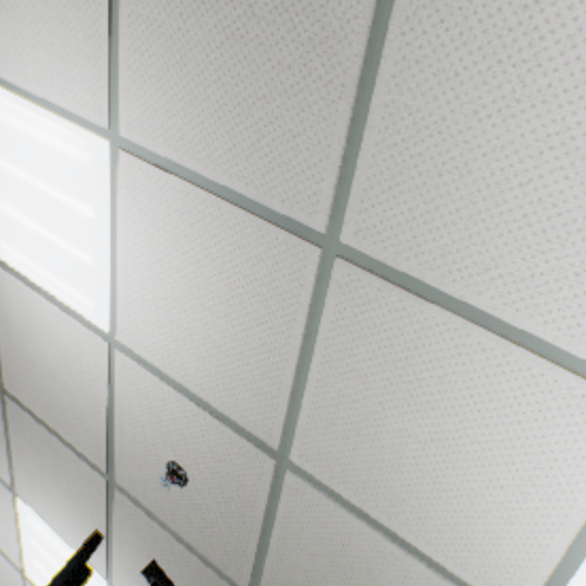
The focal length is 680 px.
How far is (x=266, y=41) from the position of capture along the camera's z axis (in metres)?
1.99

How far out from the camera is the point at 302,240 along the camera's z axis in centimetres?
220

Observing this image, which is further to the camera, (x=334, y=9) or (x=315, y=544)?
(x=315, y=544)

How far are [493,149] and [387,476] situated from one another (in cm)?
121

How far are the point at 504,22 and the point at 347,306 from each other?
95 centimetres

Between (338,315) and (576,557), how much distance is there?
996 mm

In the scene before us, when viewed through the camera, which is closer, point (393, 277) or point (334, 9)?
point (334, 9)

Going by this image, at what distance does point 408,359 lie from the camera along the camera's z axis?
2143mm

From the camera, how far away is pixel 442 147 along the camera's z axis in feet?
5.93

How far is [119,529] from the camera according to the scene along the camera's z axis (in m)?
3.84

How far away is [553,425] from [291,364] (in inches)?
35.1

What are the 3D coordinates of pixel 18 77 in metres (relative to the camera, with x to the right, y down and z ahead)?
(-1.16, -0.90, 2.75)

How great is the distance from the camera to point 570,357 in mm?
1850

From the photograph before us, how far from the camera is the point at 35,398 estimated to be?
12.6 ft

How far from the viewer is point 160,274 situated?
271 centimetres

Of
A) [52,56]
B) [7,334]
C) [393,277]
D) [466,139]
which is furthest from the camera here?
[7,334]

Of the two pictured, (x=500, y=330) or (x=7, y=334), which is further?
(x=7, y=334)

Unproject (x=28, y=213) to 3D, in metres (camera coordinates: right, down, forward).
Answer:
(-1.26, -0.38, 3.11)

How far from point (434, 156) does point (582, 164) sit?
1.19ft

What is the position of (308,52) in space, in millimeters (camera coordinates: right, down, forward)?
(37, -678, 1921)

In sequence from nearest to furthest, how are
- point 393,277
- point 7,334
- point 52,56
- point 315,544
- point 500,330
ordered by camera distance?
point 500,330, point 393,277, point 52,56, point 315,544, point 7,334

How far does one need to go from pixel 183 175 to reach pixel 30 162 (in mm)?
946

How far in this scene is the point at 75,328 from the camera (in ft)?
10.7
